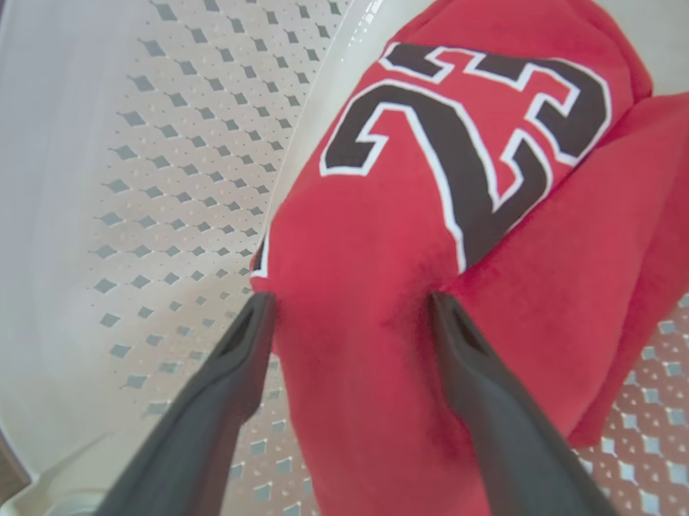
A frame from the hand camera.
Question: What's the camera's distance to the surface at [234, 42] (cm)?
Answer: 18.4 cm from the camera.

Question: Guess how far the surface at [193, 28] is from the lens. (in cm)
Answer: The depth is 16.2 cm.

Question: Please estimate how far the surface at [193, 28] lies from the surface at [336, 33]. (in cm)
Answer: roughly 9.7 cm

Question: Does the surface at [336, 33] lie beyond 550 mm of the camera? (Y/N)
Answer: N

